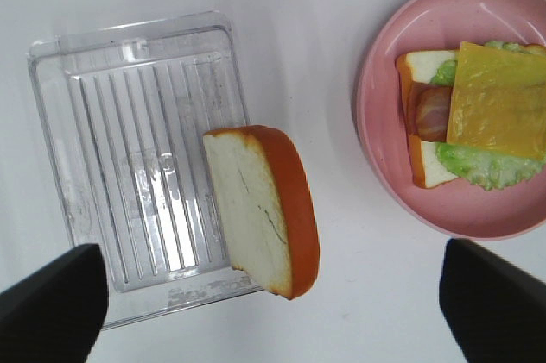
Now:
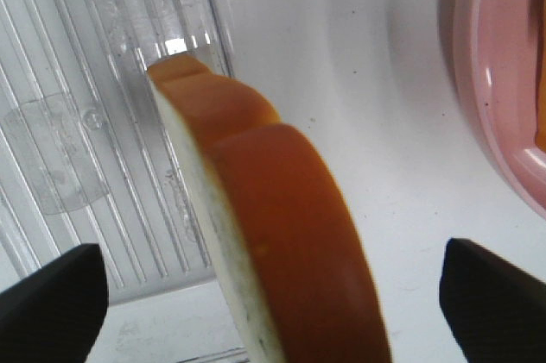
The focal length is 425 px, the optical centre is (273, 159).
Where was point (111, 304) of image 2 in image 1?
[161, 283]
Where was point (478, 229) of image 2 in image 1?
[390, 240]
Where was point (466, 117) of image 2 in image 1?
[373, 169]
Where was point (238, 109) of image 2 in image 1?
[259, 125]
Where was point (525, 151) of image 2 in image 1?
[408, 188]
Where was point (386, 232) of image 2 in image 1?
[334, 239]
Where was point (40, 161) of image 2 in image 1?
[135, 186]
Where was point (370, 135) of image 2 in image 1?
[321, 178]
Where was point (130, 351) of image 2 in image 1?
[179, 296]
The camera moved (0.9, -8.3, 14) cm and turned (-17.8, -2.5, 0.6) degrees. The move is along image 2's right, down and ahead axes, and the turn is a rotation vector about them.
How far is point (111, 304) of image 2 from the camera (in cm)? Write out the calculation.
Match in image 1: (161, 283)
Lens distortion: small
With the camera's turn undone = (161, 283) rotated by (17.8, 2.5, -0.6) degrees = (185, 148)
Disparity in y = 148 - 304 = -156 px
Pixels from centre = 148 - 159 = -11 px
Depth = (focal length * move down - pixels from centre * move ahead) / disparity = (425 * (-8.3) - (-11) * 14) / (-156) = (-3527.5 - (-154)) / (-156) = -3373.5 / (-156) = 21.6 cm
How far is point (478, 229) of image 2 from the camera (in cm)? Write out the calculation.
Match in image 1: (390, 240)
Lens distortion: small
With the camera's turn undone = (390, 240) rotated by (17.8, 2.5, -0.6) degrees = (409, 106)
Disparity in y = 106 - 229 = -123 px
Pixels from centre = 106 - 159 = -53 px
Depth = (focal length * move down - pixels from centre * move ahead) / disparity = (425 * (-8.3) - (-53) * 14) / (-123) = (-3527.5 - (-742)) / (-123) = -2785.5 / (-123) = 22.6 cm
